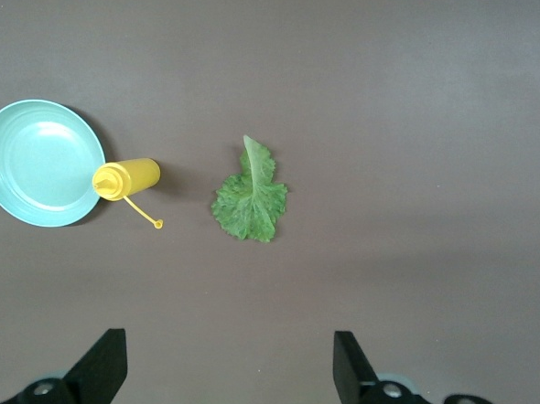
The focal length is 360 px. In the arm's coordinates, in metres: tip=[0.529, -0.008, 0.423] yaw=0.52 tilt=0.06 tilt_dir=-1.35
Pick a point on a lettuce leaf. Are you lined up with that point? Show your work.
Lettuce leaf: pixel (247, 208)
Spot straight below the gripper: (252, 203)
Offset right in the picture ≈ -0.007 m
Offset up in the picture ≈ -0.010 m
Picture right, in the arm's axes = (cos(yaw), sin(yaw)) = (cos(0.52), sin(0.52)) = (0.868, 0.497)
Picture up, in the arm's axes = (-sin(yaw), cos(yaw)) = (-0.497, 0.868)
Move = offset right × picture right + offset up × picture up = -0.007 × (0.868, 0.497) + (-0.010) × (-0.497, 0.868) = (-0.001, -0.012) m
Goal = tip + move = (0.529, -0.008) + (-0.001, -0.012) = (0.528, -0.020) m
Length of the move = √((-0.001)² + (-0.012)²) = 0.012 m
Lined up (within 0.02 m)? 0.012 < 0.02, so yes
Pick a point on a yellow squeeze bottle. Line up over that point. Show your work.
Yellow squeeze bottle: pixel (117, 181)
Spot straight below the gripper: (252, 203)
Offset right in the picture ≈ -0.159 m
Offset up in the picture ≈ 0.048 m
Picture right, in the arm's axes = (cos(yaw), sin(yaw)) = (cos(0.52), sin(0.52)) = (0.868, 0.497)
Picture up, in the arm's axes = (-sin(yaw), cos(yaw)) = (-0.497, 0.868)
Move = offset right × picture right + offset up × picture up = -0.159 × (0.868, 0.497) + 0.048 × (-0.497, 0.868) = (-0.162, -0.037) m
Goal = tip + move = (0.529, -0.008) + (-0.162, -0.037) = (0.367, -0.045) m
Length of the move = √((-0.162)² + (-0.037)²) = 0.166 m
Lined up before moving (within 0.02 m)? 0.166 ≥ 0.02, so no
